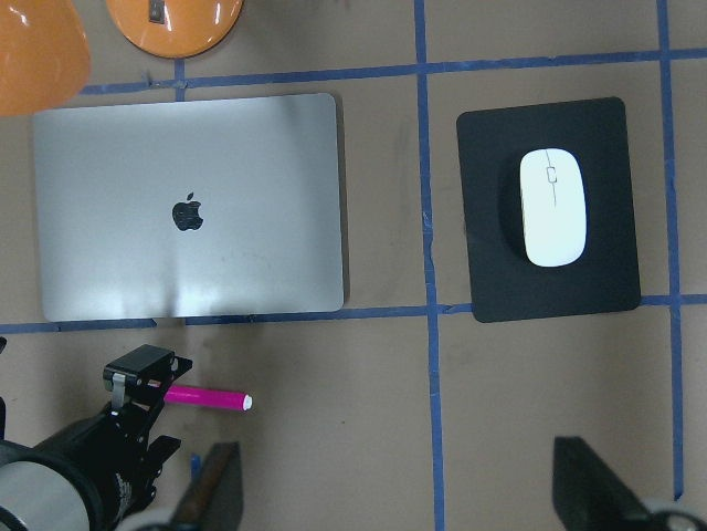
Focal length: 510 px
left or right the mouse @ (554, 205): right
distance from fingertips to the silver notebook @ (182, 209): 40 cm
the mouse @ (554, 205) distance along gripper axis: 33 cm
